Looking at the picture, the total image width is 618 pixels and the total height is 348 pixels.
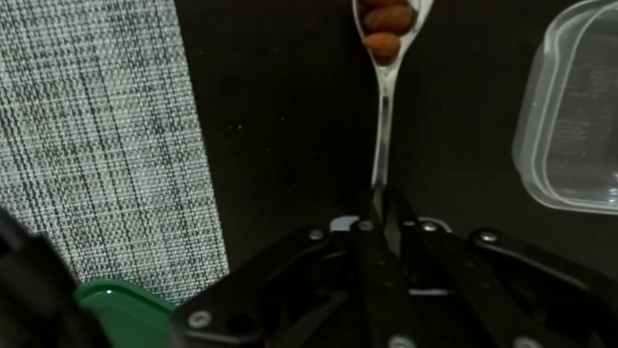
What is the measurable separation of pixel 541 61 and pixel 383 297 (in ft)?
0.41

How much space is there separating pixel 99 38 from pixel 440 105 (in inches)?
6.26

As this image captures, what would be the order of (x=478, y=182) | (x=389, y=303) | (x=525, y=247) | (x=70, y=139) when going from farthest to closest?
1. (x=478, y=182)
2. (x=70, y=139)
3. (x=525, y=247)
4. (x=389, y=303)

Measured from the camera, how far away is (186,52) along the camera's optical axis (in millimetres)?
159

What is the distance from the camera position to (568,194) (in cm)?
17.1

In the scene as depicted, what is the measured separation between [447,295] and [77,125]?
16.8 cm

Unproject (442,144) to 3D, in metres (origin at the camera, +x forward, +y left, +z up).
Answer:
(0.180, -0.067, 0.016)

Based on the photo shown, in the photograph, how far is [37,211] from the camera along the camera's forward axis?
0.17m

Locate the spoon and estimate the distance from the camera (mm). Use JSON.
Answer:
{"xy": [386, 116], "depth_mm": 168}

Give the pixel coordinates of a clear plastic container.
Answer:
(531, 144)

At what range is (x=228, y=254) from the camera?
0.18 m

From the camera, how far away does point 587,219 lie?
0.20 metres

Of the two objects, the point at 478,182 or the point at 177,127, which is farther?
the point at 478,182

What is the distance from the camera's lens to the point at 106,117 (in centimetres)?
16.2

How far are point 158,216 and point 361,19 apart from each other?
0.13 metres

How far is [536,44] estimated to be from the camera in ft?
0.56

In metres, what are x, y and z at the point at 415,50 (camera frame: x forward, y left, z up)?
(0.167, -0.049, 0.059)

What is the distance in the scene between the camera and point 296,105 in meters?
0.17
